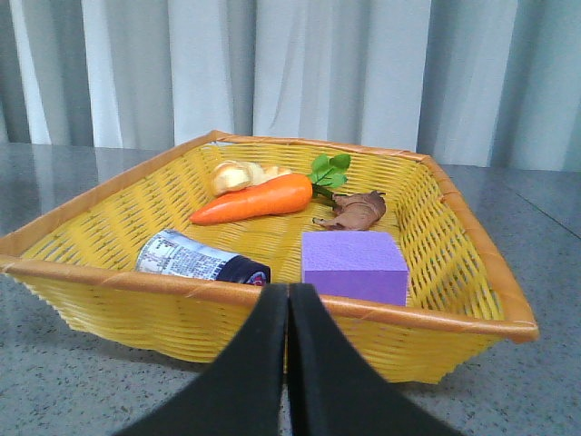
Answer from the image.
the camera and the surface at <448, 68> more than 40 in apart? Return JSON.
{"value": false}
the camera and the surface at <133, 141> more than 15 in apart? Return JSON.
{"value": true}
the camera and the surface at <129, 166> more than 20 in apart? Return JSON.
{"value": true}
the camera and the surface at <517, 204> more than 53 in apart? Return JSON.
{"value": false}
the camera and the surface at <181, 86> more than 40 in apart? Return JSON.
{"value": false}
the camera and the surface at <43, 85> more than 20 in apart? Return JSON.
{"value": true}
